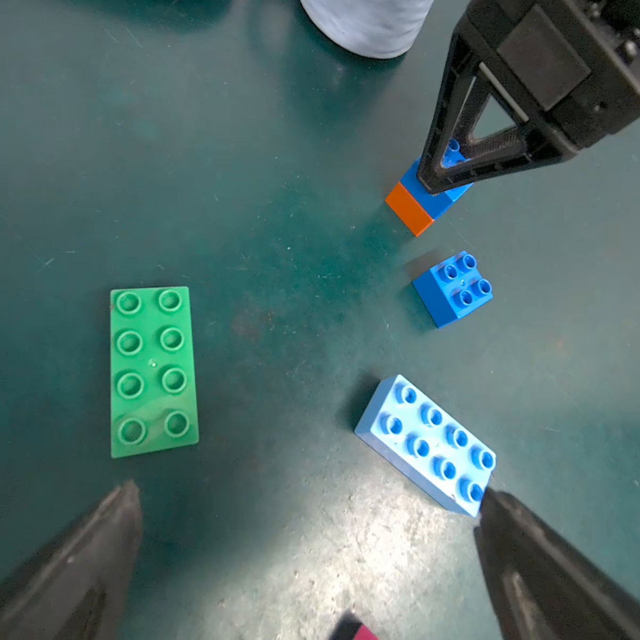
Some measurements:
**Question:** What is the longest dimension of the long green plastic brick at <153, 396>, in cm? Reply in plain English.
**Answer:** Roughly 6 cm at its longest.

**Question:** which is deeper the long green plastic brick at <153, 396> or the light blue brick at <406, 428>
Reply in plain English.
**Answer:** That's the light blue brick.

